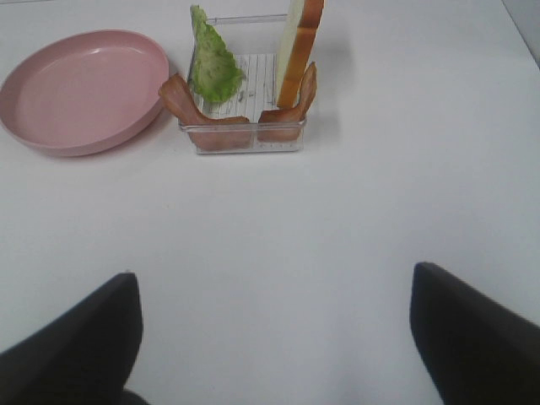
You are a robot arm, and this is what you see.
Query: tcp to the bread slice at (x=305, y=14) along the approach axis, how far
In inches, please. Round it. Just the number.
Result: 13
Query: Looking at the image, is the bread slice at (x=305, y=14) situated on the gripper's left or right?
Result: right
